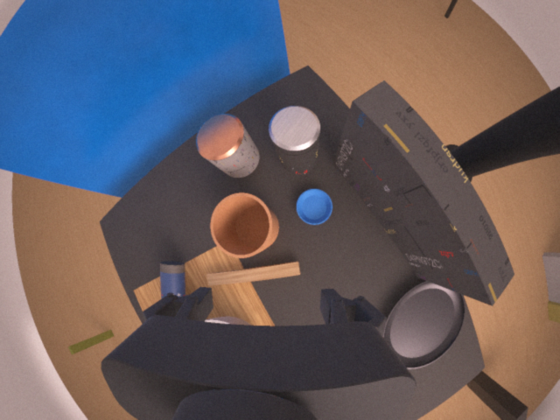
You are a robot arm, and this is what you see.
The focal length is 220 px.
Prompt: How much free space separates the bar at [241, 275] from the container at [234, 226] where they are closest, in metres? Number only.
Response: 0.028

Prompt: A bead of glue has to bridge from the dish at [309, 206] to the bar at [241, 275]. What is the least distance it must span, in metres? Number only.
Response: 0.065

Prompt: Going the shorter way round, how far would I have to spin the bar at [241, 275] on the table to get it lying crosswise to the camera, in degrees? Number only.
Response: 10

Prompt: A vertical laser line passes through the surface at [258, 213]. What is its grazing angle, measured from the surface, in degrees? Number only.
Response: 90

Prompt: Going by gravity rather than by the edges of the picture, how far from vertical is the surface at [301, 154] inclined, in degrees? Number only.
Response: 0

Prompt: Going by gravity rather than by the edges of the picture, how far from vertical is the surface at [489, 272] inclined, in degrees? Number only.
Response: 90

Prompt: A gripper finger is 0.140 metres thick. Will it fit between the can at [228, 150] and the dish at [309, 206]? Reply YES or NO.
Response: NO

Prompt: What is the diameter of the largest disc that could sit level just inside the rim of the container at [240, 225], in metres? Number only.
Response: 0.080

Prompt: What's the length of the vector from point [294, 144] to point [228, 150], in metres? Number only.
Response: 0.089

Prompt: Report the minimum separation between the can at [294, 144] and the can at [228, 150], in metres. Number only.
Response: 0.037

